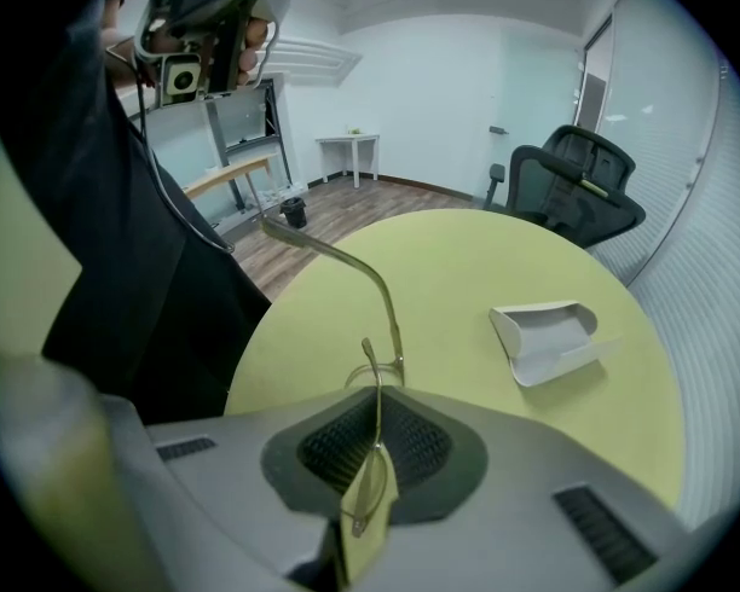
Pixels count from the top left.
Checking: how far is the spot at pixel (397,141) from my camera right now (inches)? That's 79 in.
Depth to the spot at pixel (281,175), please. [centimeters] The camera is 216 cm from the spot at pixel (281,175).
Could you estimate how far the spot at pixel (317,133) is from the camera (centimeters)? Looks like 204 cm.
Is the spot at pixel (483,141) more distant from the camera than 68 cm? Yep
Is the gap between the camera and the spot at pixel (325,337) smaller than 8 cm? Nope
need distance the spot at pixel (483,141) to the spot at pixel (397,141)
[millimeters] It comes to 1112 mm.
